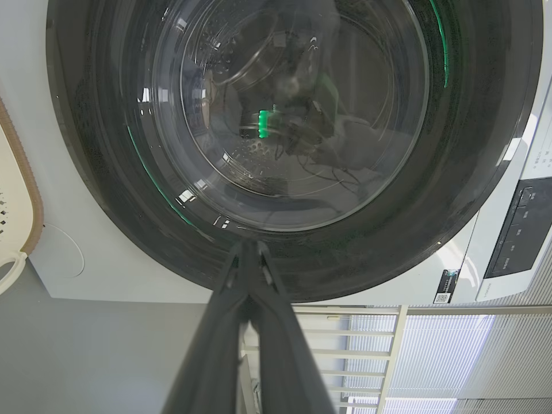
Q: Which object has the greater depth, the surface at x=460, y=292 or the surface at x=494, y=158?
A: The surface at x=460, y=292.
Q: What's the depth of the surface at x=238, y=186 in this frame?
A: 35.3cm.
Q: Depth estimate for the surface at x=24, y=125, please.
A: 30.4cm.
Q: Can you tell how far the surface at x=20, y=60 is from the camera?
A: 26.7cm.
Q: In this picture, how far from the camera is the surface at x=198, y=118?
A: 31.9cm.
